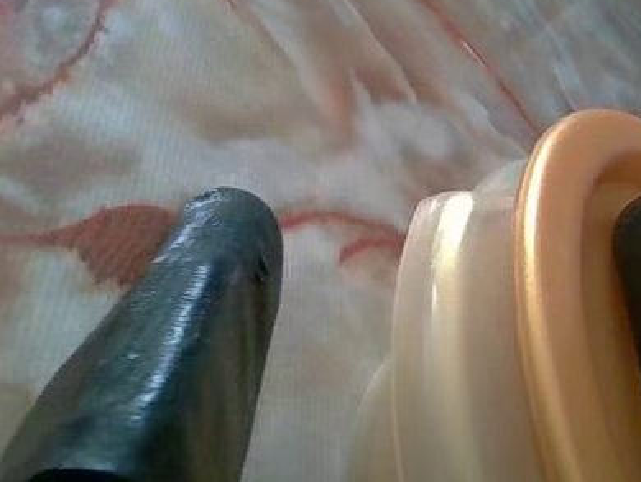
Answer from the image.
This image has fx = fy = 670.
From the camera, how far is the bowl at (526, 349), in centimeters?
7.8cm.
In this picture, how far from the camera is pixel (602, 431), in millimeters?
75mm.
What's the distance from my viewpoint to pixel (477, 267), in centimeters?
9.3cm.
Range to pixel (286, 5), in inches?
7.4in.
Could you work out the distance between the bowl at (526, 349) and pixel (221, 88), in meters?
0.105m.
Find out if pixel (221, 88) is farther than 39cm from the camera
No.
